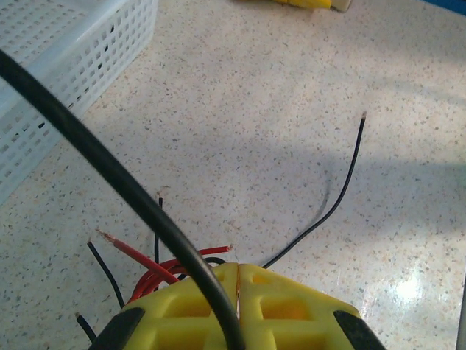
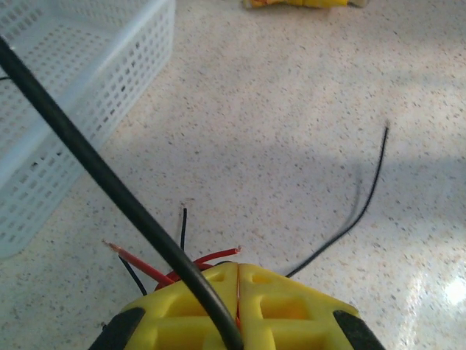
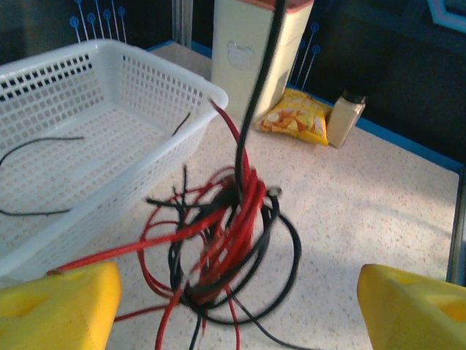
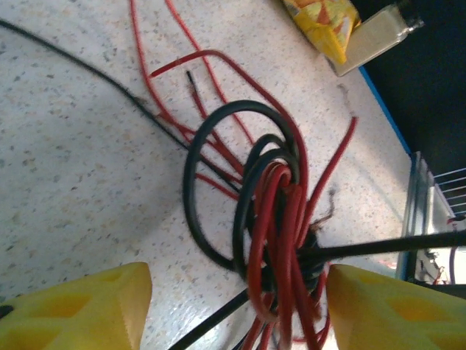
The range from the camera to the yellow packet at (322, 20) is 32.0cm.
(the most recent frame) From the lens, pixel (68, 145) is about 13.6cm away.
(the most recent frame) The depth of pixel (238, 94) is 23.1cm.
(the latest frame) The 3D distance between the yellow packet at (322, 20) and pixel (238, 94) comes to 17.1cm.
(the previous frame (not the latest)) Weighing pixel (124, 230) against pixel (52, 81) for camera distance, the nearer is pixel (124, 230).
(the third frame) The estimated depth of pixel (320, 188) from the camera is 44.7cm.
